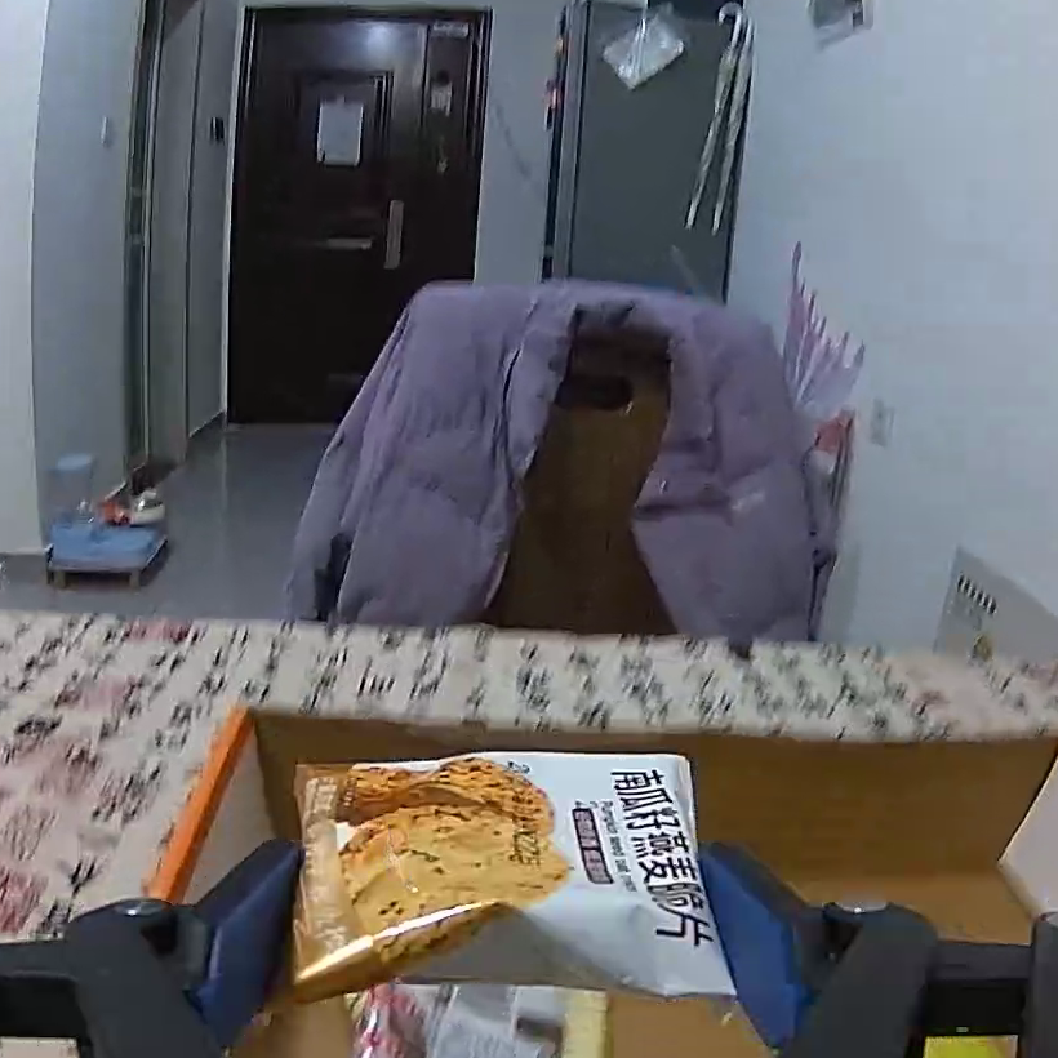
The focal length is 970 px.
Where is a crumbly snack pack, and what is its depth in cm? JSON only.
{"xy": [494, 863], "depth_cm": 14.3}
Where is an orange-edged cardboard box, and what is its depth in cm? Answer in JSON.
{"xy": [981, 835], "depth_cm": 36.5}
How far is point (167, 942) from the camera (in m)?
0.102
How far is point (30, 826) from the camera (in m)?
0.358
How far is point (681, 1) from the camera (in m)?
2.571
